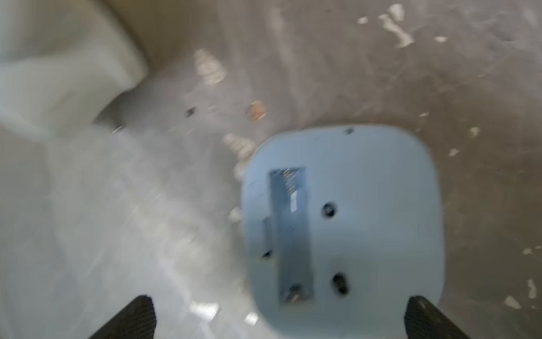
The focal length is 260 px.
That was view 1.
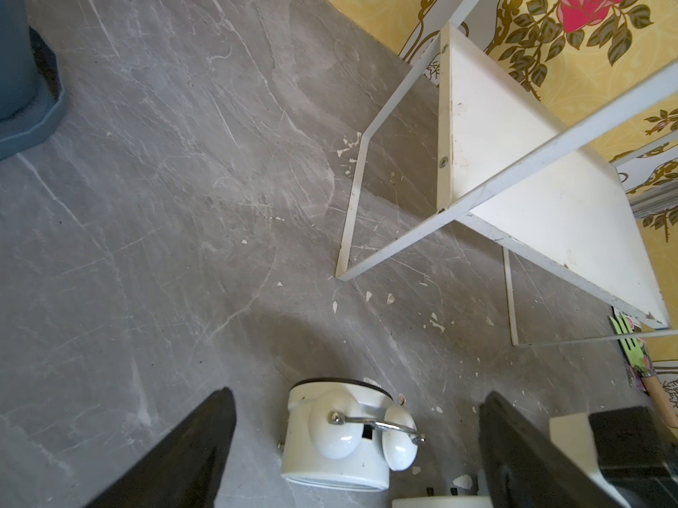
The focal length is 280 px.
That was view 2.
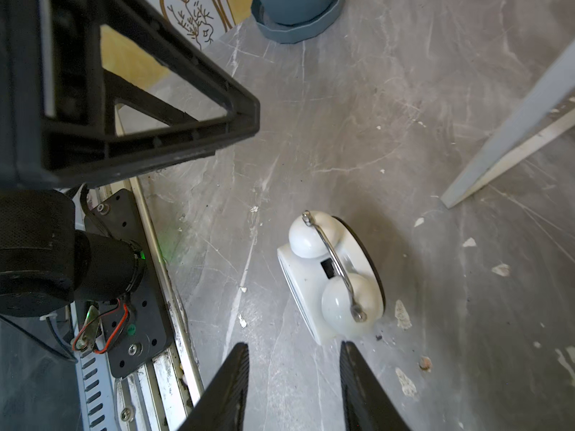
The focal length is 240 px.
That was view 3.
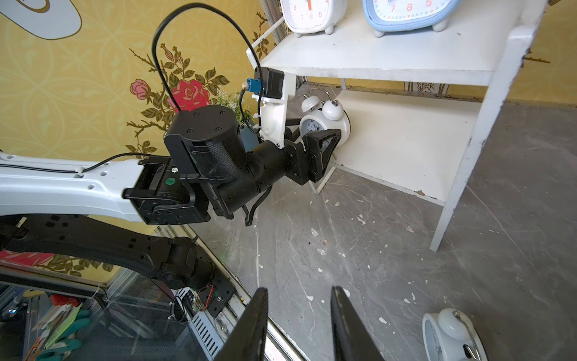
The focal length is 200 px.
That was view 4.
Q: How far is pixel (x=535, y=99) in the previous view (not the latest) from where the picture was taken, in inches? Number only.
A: 4
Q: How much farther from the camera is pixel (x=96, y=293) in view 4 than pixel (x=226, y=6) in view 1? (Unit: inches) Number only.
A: 17
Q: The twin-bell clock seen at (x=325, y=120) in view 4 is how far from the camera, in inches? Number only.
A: 13
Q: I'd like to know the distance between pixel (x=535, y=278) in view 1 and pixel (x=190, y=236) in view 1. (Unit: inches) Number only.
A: 8
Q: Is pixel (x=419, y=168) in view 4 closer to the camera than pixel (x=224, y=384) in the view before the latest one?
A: no
